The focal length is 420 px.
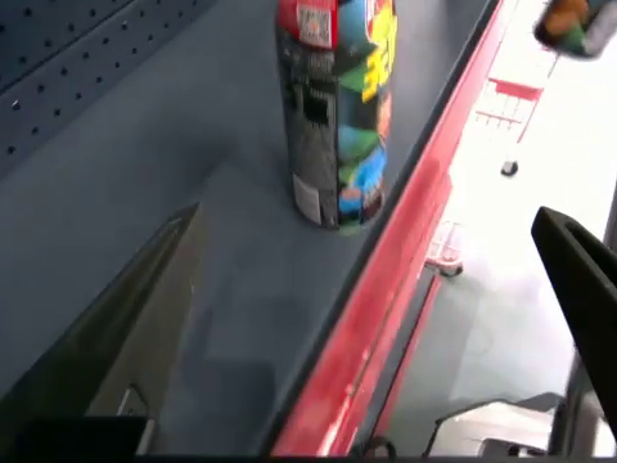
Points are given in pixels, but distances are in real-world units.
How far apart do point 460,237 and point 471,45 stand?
38.27 inches

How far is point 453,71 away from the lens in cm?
39.9

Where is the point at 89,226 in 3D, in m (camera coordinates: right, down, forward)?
(-0.159, -0.003, 0.322)

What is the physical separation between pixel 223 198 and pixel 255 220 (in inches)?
1.36

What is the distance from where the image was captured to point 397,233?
1.000ft

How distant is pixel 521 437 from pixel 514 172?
98.3 centimetres

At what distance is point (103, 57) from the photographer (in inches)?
15.57

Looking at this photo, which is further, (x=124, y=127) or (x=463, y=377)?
(x=463, y=377)

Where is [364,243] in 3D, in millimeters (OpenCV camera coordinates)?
(39, 9, 290)

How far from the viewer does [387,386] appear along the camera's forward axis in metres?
1.083

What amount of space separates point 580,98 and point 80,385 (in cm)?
210.5

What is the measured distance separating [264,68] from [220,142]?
0.106 meters

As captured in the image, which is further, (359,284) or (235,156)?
(235,156)

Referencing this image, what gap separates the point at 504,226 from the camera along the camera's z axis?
4.551ft

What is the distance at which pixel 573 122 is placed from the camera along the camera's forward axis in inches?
64.36

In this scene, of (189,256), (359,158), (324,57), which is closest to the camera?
(189,256)

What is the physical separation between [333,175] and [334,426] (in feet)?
0.494

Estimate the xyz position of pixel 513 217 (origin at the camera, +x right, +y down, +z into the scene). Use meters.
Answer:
(0.708, -0.046, 1.406)

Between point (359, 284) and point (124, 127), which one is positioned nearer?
point (359, 284)

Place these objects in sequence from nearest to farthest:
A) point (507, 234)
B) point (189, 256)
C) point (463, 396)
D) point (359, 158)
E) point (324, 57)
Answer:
1. point (189, 256)
2. point (324, 57)
3. point (359, 158)
4. point (463, 396)
5. point (507, 234)

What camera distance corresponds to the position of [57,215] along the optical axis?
33.1cm

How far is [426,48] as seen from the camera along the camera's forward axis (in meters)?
0.423

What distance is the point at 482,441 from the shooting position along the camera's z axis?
2.809ft
